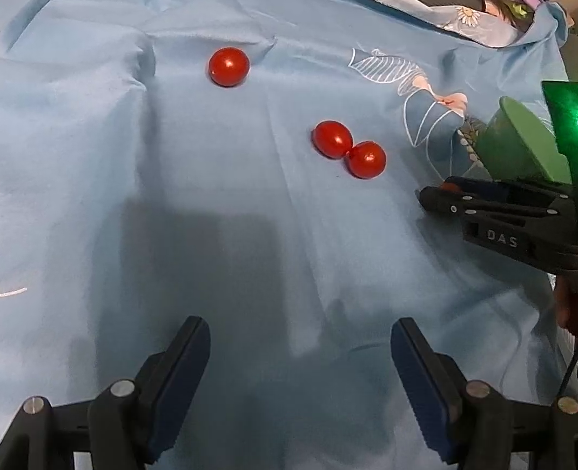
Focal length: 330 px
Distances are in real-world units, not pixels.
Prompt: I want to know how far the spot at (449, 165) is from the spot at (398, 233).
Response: ~11.5 cm

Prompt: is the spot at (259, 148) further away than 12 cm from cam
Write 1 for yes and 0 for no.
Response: 1

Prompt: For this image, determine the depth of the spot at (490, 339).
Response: About 17.0 cm.

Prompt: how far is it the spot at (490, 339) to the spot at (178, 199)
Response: About 20.3 cm.

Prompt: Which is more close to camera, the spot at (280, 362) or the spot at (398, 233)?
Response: It looks like the spot at (280, 362) is nearer.

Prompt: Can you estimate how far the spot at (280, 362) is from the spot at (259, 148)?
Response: About 13.7 cm.

